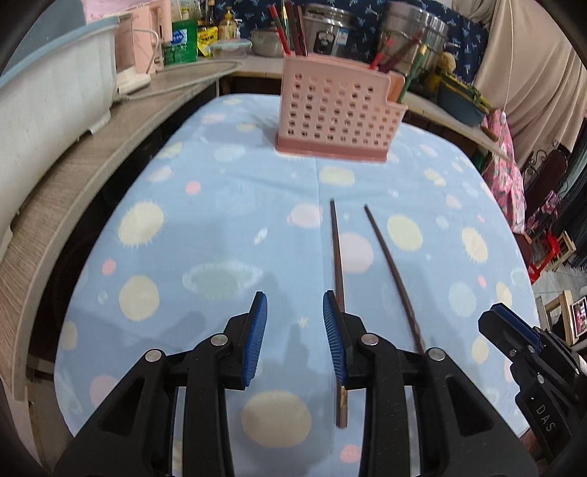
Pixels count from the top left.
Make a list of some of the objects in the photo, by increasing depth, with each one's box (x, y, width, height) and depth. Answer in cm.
brown wooden chopstick: [364, 205, 61, 150], 17.4 cm
brown wooden chopstick: [330, 200, 15, 113], 20.0 cm
pink plastic basket: [276, 54, 131, 108], 25.8 cm

